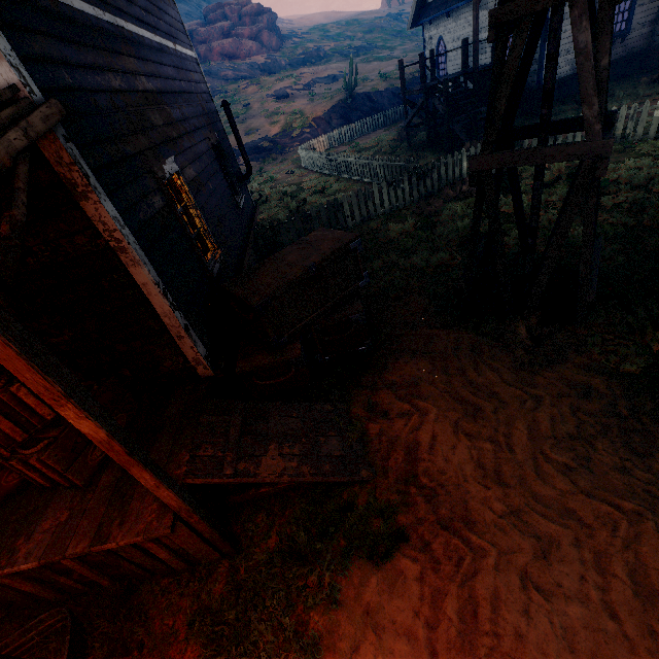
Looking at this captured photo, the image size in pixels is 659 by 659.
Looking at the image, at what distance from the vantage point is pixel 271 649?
283cm

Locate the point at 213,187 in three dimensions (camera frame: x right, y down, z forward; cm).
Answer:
(-242, -295, 688)

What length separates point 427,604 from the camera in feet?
9.24

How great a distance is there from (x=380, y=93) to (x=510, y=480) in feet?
103

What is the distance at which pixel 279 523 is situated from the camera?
143 inches

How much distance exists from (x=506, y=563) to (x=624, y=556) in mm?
927

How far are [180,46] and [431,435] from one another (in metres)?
9.49

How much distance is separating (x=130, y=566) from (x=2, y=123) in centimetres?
399

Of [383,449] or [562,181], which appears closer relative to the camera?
[383,449]

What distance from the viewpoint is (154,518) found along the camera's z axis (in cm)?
300

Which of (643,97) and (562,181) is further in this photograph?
(643,97)

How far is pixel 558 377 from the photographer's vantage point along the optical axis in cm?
424

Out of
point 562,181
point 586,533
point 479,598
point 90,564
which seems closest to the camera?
point 479,598

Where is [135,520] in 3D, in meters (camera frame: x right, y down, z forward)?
(-1.78, 1.76, 3.03)

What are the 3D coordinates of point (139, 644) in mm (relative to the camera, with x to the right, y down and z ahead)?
(-1818, 3010, 3152)

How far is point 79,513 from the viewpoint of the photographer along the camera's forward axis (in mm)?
3238

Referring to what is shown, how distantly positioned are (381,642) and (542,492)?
6.57ft

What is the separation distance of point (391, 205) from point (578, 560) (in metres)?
9.39

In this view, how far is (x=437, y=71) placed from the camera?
21438 mm

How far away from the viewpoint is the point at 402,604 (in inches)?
112

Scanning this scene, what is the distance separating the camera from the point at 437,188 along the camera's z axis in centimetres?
1040

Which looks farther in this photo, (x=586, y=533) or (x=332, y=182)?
(x=332, y=182)

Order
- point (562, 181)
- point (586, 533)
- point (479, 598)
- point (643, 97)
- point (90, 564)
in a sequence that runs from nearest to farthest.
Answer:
point (479, 598), point (586, 533), point (90, 564), point (562, 181), point (643, 97)
